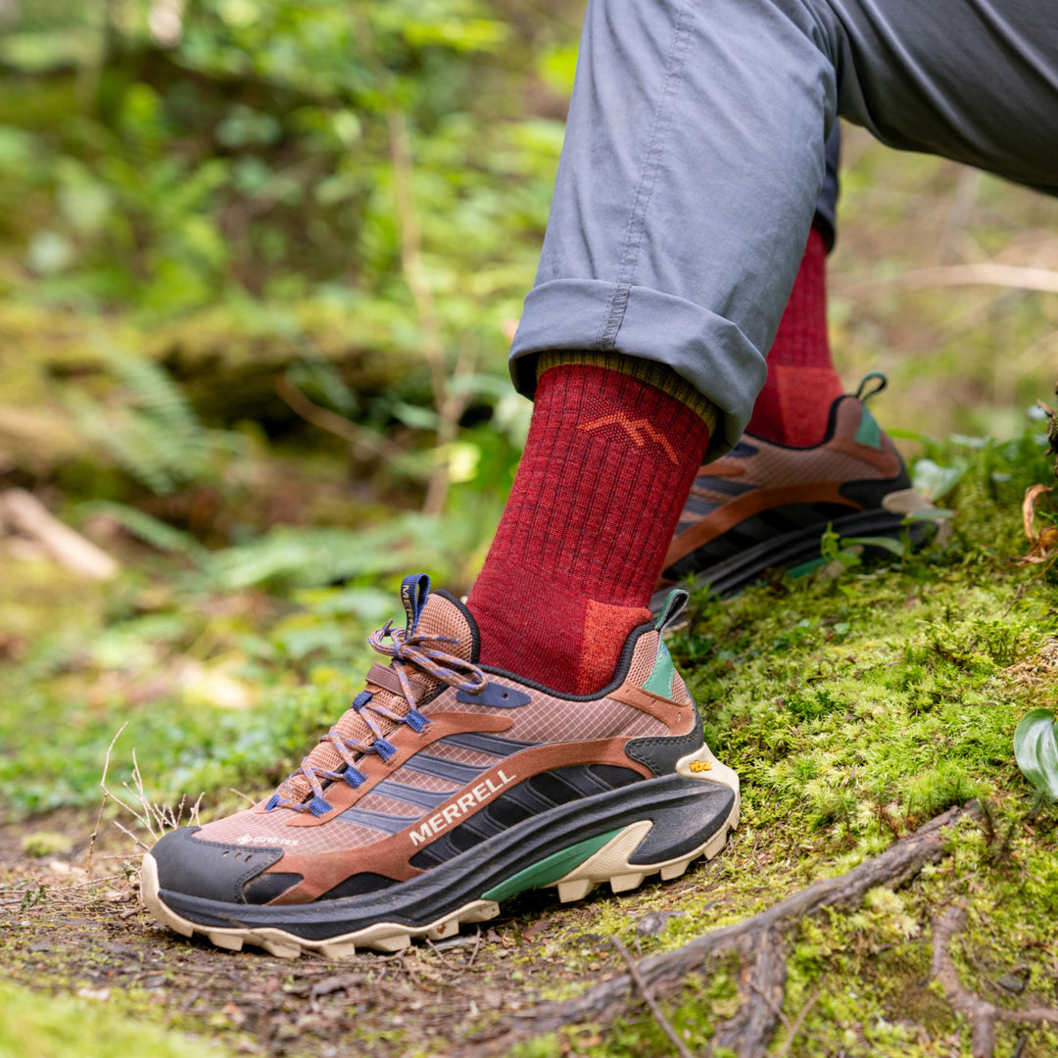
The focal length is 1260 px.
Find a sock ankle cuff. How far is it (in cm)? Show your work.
Position in the image: (640, 374)
Opposite edges: (541, 354), (718, 410)
Size in the image = sqrt((718 - 541)^2 + (410 - 354)^2) = 186 px
Real size: about 9.1 cm
Distance = focal length * real size / size in the image = 1260 * 9.1 / 186 = 61.6 cm
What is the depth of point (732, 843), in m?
0.641
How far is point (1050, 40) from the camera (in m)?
0.625
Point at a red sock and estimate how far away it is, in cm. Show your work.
Position in the image: (589, 518)
Opposite edges: (534, 677), (639, 362)
Size in the image = sqrt((639 - 534)^2 + (677 - 362)^2) = 332 px
Real size: about 16.9 cm
Distance = focal length * real size / size in the image = 1260 * 16.9 / 332 = 64.1 cm
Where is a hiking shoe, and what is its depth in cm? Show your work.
Position in the image: (454, 801)
Opposite edges: (145, 894), (699, 725)
Size in the image = sqrt((699 - 145)^2 + (894 - 725)^2) = 579 px
Real size: about 28.6 cm
Distance = focal length * real size / size in the image = 1260 * 28.6 / 579 = 62.2 cm
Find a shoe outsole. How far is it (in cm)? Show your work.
Position in the image: (470, 912)
Opposite edges: (173, 929), (737, 823)
Size in the image = sqrt((737 - 173)^2 + (929 - 823)^2) = 574 px
Real size: about 27.5 cm
Distance = focal length * real size / size in the image = 1260 * 27.5 / 574 = 60.4 cm
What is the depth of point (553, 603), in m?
0.643
